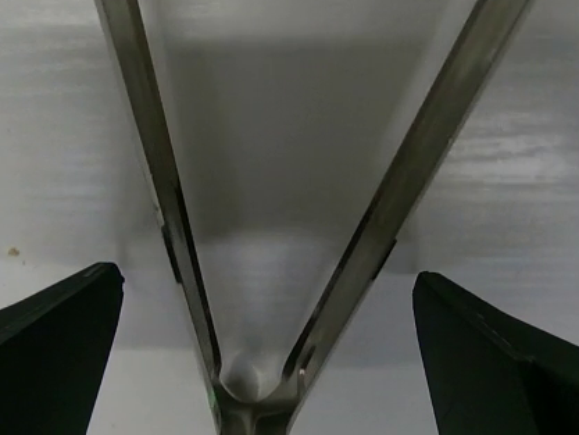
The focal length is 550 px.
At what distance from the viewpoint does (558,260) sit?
155 mm

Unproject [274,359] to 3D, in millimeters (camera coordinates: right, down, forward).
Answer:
(-5, 45, 175)

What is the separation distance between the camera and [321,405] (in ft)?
0.61

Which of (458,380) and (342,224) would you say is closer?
(458,380)

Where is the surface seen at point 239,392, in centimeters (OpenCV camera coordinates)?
(-1.7, 5.9, 18.4)

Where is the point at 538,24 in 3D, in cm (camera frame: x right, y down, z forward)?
(5.5, -4.3, 12.1)

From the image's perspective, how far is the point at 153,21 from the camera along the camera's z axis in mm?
120

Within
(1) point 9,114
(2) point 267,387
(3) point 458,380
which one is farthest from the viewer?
(2) point 267,387

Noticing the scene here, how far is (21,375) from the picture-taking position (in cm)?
9.7

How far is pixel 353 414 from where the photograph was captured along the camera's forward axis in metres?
0.19

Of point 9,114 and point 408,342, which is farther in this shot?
point 408,342

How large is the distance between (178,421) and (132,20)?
136mm

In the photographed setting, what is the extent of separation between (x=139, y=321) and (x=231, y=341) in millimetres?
29

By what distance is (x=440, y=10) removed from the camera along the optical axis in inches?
4.70

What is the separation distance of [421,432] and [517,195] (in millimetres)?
99

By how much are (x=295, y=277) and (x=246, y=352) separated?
3.4cm

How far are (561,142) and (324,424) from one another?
0.12m

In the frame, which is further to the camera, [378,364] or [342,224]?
[378,364]

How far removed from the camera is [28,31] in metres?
0.12

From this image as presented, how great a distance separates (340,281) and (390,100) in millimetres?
55

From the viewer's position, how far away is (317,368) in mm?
178

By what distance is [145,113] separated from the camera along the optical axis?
0.431 feet

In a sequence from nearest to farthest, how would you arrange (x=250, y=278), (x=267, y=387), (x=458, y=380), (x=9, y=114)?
(x=458, y=380), (x=9, y=114), (x=250, y=278), (x=267, y=387)
